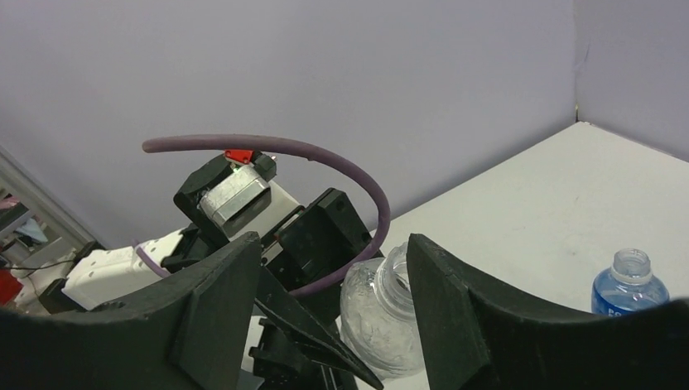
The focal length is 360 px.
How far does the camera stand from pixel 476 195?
2.571 feet

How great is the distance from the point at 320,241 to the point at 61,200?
22.75 inches

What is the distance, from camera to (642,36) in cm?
61.6

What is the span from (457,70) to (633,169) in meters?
0.380

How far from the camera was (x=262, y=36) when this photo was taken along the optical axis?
0.574 meters

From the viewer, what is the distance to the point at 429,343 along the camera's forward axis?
0.109 metres

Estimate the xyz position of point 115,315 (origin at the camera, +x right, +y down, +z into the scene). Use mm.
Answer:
(-41, 21, 63)

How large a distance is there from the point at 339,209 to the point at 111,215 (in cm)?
56.6

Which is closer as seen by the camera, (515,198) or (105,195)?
(105,195)

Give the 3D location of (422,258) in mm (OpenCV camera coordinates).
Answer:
(26, 21, 119)

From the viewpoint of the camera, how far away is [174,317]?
0.070 meters

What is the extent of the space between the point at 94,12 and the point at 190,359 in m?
0.606

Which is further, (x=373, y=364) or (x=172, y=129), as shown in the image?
(x=172, y=129)

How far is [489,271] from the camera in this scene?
0.631 meters

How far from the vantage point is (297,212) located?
0.288 m

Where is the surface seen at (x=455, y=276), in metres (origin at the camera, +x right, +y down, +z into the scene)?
(0.029, 0.021, 0.095)

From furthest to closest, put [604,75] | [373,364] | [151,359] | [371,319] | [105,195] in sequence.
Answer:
[604,75] > [105,195] > [373,364] > [371,319] > [151,359]

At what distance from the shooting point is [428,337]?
0.110m

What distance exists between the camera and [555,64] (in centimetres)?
76.1

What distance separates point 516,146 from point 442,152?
7.67 inches

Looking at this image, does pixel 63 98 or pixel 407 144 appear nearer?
pixel 63 98

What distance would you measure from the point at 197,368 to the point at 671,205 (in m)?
0.770

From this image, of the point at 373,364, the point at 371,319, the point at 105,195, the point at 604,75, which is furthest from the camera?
the point at 604,75
